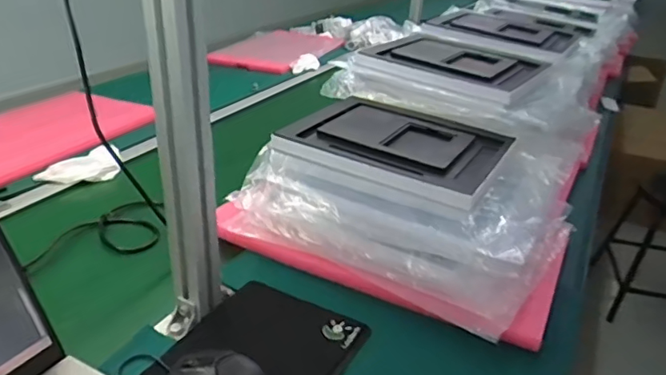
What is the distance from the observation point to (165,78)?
0.53 metres

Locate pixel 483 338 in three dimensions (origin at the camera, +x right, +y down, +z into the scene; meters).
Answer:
(0.176, 0.176, 0.636)

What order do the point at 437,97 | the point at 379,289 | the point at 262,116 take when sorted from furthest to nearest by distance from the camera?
the point at 262,116
the point at 437,97
the point at 379,289

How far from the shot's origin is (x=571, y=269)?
0.75m

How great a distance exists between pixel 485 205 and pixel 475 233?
0.07 metres

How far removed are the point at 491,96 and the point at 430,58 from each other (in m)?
0.33

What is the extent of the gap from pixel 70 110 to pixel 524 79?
864 mm

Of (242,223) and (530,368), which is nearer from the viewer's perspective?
(530,368)

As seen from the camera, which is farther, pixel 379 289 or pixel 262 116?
pixel 262 116

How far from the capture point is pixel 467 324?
25.30 inches

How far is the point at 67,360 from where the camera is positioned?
58.0cm

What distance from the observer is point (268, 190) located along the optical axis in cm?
79.0

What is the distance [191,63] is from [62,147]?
0.57 meters

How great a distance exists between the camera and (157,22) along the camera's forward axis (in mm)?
506

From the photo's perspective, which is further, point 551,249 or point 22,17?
point 22,17

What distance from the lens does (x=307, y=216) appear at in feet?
2.49

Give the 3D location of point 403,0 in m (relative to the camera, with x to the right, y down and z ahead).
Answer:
(0.306, -0.816, 2.381)

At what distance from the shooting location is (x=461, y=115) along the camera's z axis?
0.89 meters

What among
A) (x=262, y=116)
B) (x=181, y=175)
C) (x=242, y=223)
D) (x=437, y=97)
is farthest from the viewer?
(x=262, y=116)

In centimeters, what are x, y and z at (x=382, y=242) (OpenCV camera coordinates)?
(6.4, 7.1, 71.0)

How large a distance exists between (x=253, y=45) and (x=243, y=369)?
1.68 m

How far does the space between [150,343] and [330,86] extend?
617mm

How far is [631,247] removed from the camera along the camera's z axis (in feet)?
6.25
